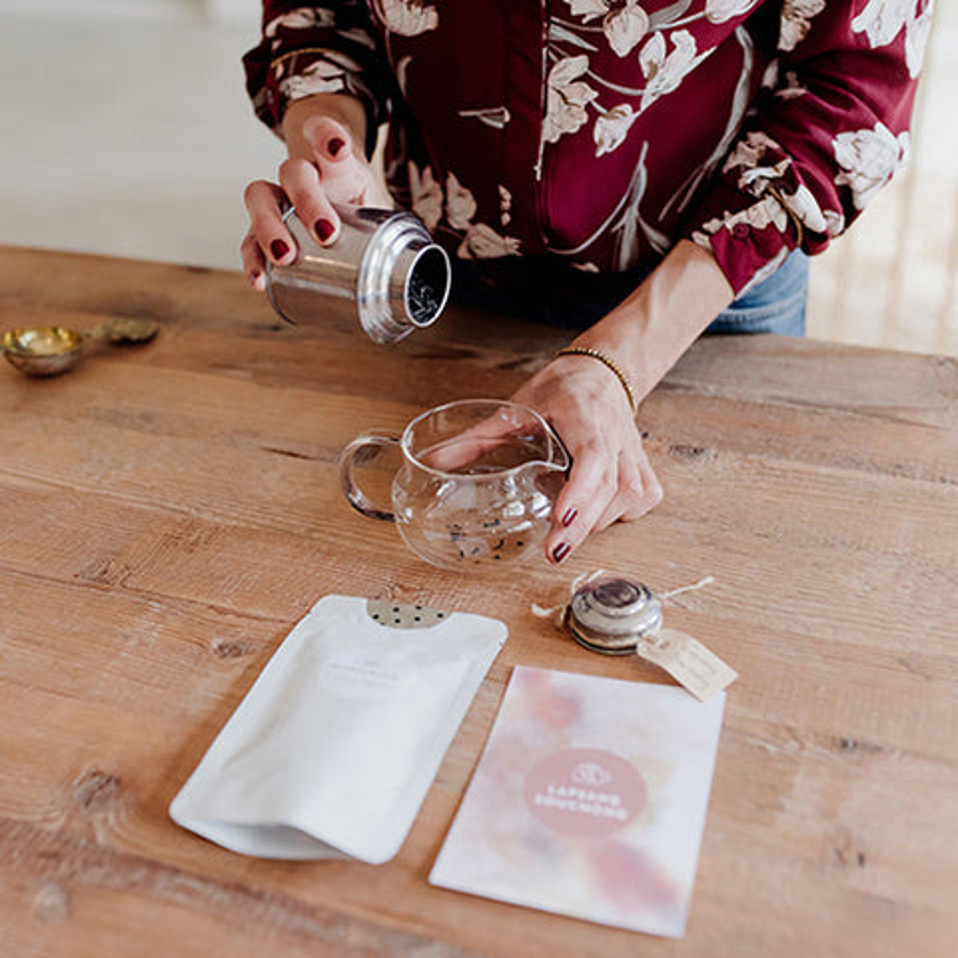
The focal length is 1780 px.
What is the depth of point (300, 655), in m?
0.934
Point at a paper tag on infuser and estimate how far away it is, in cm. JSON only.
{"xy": [687, 661], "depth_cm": 91.4}
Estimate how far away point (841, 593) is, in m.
0.962
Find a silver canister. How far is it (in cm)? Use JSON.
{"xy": [366, 272], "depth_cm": 99.9}
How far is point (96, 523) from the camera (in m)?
1.060
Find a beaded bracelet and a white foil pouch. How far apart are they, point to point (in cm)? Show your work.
Beaded bracelet: pixel (607, 364), depth ≈ 109.6 cm
White foil pouch: pixel (342, 731), depth ≈ 87.3 cm
Gap in the image plane ≈ 24.3 cm
Depth gap = 109.6 − 87.3 = 22.3 cm
Total distance = √(gap in the image plane² + depth gap²) = √(24.3² + 22.3²) = 33.0 cm
